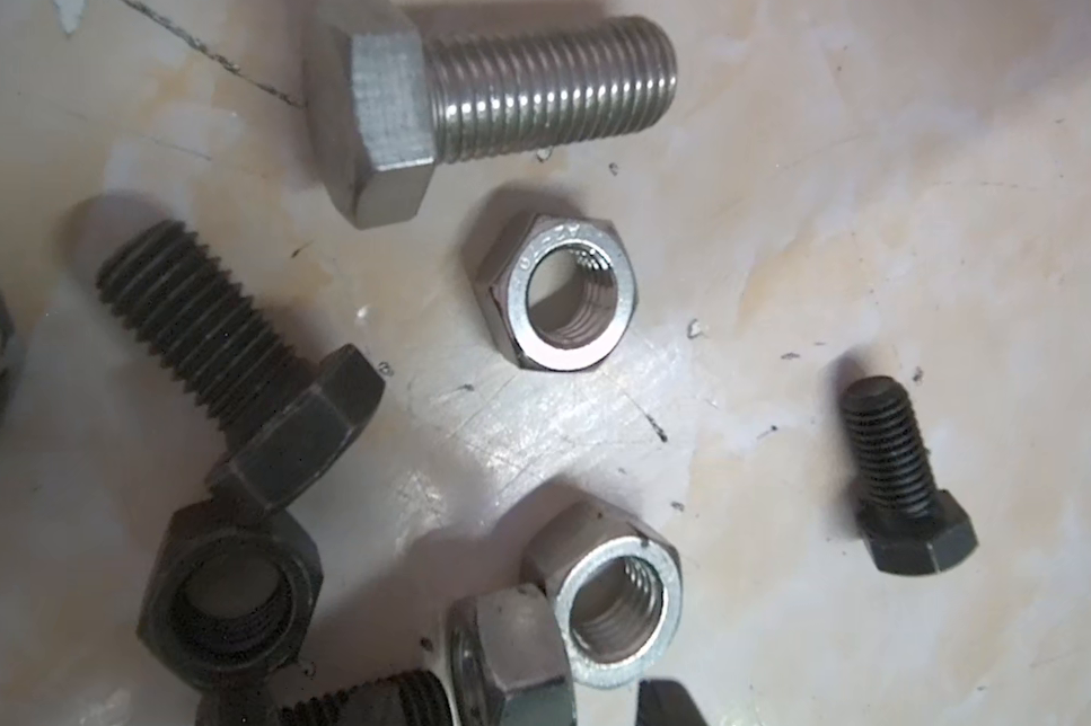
the black nut at <232, 591> depth value:
9.9cm
estimated width of the silver nut at <555, 331>:
2.4cm
distance camera to the big silver screw at <413, 102>:
8.3cm
further back: the black screw at <292, 412> or the silver nut at <555, 331>:
the silver nut
